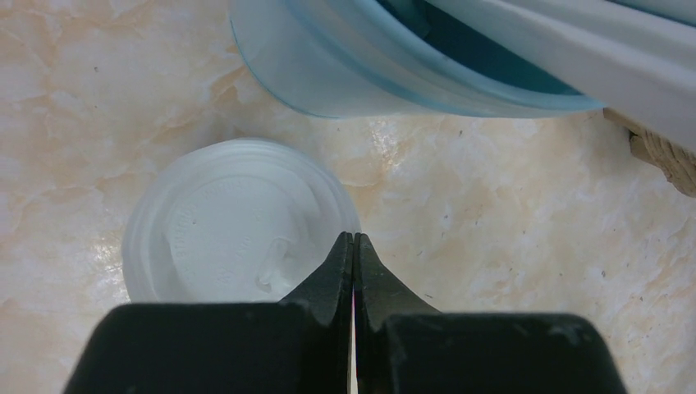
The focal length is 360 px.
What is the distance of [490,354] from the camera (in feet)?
0.100

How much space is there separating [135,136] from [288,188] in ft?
0.280

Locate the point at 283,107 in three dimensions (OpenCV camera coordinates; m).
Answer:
(-0.038, -0.048, 0.192)

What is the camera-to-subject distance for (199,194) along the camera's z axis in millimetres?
153

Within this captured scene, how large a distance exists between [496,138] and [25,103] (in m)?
0.253

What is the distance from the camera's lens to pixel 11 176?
6.48 inches

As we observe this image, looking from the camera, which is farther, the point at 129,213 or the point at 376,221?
the point at 376,221

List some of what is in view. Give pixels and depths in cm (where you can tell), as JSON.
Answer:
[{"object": "white lid", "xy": [235, 222], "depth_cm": 15.6}, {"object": "light-blue straw cup", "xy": [369, 75]}]

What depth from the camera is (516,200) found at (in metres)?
0.246

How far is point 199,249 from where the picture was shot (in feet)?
0.504

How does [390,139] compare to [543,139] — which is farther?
[543,139]

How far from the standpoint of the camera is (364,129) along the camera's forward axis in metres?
0.206

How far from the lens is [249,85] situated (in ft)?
0.606

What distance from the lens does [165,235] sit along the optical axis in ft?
0.496

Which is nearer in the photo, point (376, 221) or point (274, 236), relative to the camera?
point (274, 236)

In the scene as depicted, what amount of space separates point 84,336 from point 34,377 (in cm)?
3.1

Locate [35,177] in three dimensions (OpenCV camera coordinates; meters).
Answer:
(-0.152, -0.009, 0.167)
